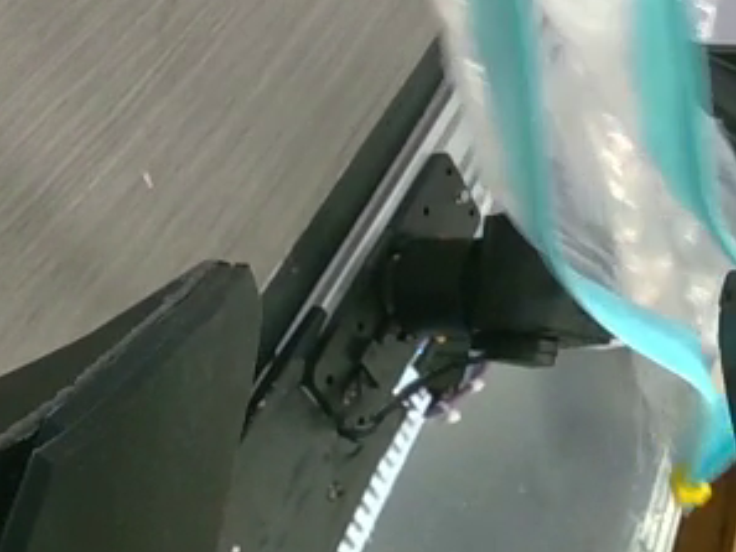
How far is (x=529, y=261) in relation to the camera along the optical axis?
1.757ft

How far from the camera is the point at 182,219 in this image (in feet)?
1.642

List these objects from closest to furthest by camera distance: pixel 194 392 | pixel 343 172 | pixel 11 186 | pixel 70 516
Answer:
pixel 70 516 < pixel 194 392 < pixel 11 186 < pixel 343 172

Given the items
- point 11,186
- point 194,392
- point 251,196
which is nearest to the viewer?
point 194,392

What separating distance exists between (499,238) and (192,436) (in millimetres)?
436

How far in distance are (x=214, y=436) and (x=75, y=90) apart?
350 mm

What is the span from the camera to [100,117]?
46.0 centimetres

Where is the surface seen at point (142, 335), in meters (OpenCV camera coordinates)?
(-0.025, 0.006, 0.115)

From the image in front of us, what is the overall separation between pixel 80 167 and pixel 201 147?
0.239 feet

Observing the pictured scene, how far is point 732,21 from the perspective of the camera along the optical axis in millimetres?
726

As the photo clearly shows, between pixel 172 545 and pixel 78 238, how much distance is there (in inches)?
13.95

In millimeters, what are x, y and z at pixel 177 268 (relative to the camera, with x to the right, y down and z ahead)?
(-92, -5, 499)

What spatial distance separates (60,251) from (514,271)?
0.230 metres

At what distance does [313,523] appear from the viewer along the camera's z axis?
57.6cm

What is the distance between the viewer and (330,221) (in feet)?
1.945

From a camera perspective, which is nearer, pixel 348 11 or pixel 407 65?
pixel 348 11

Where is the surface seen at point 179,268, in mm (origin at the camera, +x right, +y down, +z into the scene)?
(-91, -5, 500)

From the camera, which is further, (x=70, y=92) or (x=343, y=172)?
(x=343, y=172)

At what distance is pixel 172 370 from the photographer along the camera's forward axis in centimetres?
11.5

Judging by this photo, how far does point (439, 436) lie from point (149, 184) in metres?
0.294

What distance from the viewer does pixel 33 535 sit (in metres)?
0.085

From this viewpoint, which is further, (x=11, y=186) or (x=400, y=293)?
(x=400, y=293)

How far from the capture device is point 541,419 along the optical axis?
0.796 metres
